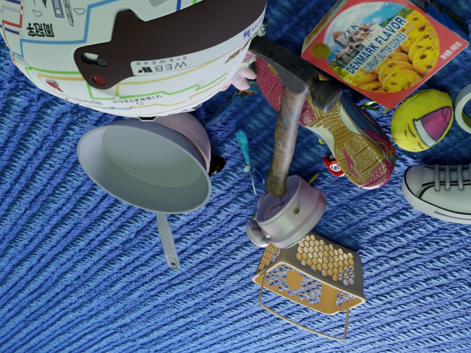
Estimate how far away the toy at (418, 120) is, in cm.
74.2
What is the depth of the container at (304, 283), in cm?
103.3
